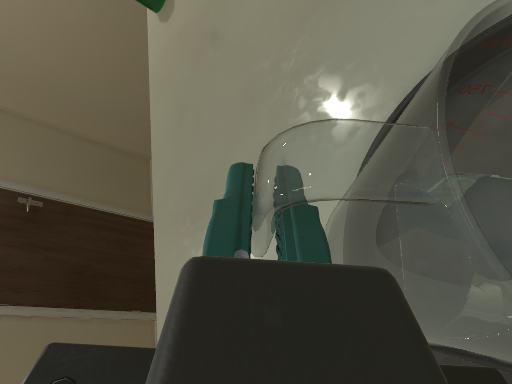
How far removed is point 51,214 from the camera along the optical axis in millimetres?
2447

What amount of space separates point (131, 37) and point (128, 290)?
178.2cm

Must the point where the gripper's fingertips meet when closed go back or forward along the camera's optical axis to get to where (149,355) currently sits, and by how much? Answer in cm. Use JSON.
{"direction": "back", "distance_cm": 10.9}

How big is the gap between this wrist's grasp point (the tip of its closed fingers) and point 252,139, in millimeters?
355

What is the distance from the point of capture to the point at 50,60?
94.81 inches

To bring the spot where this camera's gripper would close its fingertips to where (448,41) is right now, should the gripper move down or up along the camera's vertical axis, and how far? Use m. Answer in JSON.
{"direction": "up", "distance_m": 0.134}

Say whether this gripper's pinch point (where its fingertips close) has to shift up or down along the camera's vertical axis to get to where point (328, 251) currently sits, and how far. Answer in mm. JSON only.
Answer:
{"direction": "down", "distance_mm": 24}

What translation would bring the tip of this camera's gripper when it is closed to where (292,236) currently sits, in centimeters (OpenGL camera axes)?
(0.8, -2.0, 5.6)

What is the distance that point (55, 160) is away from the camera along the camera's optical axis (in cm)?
270.2

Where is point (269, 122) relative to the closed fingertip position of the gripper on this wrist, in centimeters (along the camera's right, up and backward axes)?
(1.6, 9.3, -32.8)

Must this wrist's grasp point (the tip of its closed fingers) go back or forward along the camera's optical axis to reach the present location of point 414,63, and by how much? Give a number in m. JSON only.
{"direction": "forward", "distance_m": 0.176}

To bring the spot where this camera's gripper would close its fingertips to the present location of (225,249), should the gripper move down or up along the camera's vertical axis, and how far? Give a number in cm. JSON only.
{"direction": "down", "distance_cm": 2.3}

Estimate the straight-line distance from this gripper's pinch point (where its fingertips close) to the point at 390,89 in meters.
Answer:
0.253

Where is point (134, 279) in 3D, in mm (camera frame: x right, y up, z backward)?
(-907, -653, -2594)

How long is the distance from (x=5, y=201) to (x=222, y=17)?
2278 millimetres

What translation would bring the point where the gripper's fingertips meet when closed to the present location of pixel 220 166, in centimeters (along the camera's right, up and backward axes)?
(-6.1, 3.5, -39.4)

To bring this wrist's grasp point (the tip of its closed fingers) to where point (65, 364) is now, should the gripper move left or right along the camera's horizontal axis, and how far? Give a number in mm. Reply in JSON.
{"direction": "left", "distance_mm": 35}

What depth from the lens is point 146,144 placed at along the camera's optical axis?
3.218 metres

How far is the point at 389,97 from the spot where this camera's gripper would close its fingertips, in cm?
24.7

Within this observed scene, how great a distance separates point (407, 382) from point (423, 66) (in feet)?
1.194
